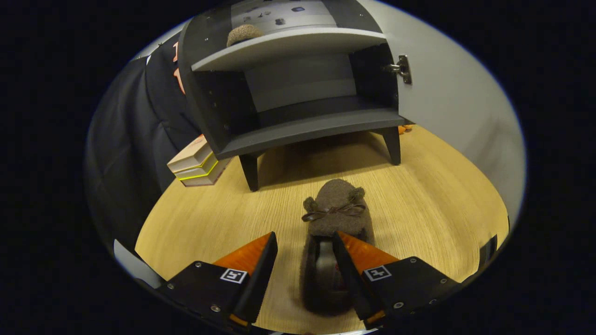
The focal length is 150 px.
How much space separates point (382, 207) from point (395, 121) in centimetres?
16.4

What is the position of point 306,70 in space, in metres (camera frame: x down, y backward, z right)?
(-0.356, -0.359, 0.013)

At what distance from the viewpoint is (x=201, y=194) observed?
0.351 meters

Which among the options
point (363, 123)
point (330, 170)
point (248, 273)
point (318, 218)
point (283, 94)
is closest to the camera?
point (248, 273)

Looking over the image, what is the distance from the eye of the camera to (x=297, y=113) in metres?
0.322

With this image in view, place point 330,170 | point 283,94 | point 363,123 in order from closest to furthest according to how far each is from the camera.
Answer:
point 363,123 → point 330,170 → point 283,94

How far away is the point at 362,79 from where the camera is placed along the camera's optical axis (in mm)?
316

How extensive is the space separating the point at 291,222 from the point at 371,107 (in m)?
0.300

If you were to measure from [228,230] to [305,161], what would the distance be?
0.244 meters

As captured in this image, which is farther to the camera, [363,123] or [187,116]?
[187,116]

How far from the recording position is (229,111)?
0.272 m

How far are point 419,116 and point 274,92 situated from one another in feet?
1.326

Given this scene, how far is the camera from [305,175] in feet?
1.063

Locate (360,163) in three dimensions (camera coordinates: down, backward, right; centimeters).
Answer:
(-2.7, -31.8, 12.8)

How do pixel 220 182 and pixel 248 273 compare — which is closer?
pixel 248 273

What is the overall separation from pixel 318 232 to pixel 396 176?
0.215 metres

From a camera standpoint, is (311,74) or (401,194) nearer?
(401,194)

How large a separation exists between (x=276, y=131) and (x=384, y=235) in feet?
0.843

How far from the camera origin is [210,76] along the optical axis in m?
0.194

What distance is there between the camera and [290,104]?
1.419 feet

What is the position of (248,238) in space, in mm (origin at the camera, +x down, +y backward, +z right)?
(127, -225, -90)

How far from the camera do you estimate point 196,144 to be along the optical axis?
0.395 m

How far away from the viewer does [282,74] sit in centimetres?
36.5
